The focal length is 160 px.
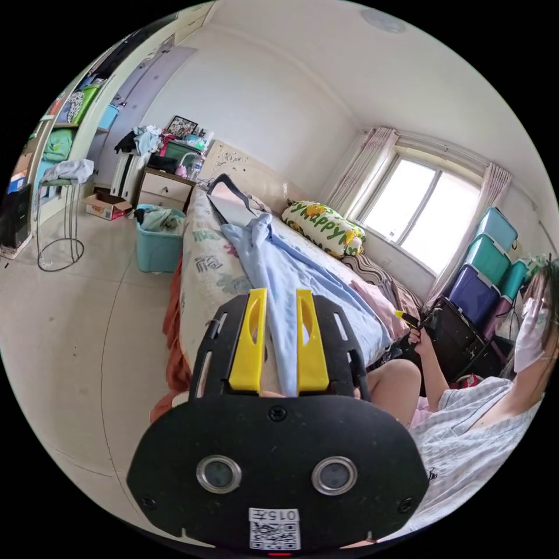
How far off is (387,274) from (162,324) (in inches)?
75.39

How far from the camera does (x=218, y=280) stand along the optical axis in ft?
1.044

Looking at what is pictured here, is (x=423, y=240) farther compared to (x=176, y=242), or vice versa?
(x=423, y=240)

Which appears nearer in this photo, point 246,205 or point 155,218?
point 155,218

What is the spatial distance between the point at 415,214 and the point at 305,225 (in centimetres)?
150.3

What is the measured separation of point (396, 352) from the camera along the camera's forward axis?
0.773 metres

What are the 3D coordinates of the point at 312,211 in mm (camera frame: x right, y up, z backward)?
(370, 876, -1819)

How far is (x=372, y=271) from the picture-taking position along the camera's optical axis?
1.555 m

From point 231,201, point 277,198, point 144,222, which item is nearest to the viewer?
point 144,222

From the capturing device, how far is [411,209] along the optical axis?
1.649 m

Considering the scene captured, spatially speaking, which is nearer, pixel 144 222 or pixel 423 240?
pixel 144 222

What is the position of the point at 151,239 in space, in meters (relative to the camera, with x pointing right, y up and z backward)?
(-0.666, 0.233, -0.663)

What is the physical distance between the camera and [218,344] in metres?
0.076

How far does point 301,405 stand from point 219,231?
614 mm

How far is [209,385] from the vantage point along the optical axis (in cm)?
5.8

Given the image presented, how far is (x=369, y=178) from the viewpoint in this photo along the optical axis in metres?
1.887

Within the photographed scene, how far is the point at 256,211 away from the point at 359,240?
1173mm

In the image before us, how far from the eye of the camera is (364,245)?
6.310 feet

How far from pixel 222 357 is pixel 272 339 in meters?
0.165

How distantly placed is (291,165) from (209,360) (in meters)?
2.693

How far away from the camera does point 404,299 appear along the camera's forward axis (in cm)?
93.3

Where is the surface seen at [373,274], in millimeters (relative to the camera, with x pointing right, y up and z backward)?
(951, 102, -1531)

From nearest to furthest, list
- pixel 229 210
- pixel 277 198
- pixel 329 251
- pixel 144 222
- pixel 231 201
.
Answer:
pixel 144 222 < pixel 229 210 < pixel 231 201 < pixel 329 251 < pixel 277 198
